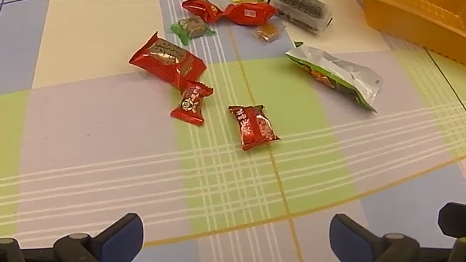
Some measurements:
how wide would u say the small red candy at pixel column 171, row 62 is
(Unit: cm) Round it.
about 4 cm
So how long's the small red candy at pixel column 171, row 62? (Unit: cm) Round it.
about 6 cm
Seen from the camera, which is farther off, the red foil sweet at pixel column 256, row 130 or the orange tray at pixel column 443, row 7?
the orange tray
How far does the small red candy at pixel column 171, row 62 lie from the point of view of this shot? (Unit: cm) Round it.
about 31 cm
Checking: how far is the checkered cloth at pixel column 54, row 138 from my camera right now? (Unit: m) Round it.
about 0.28 m
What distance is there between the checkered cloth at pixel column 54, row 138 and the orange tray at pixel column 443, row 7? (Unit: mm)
about 655 mm
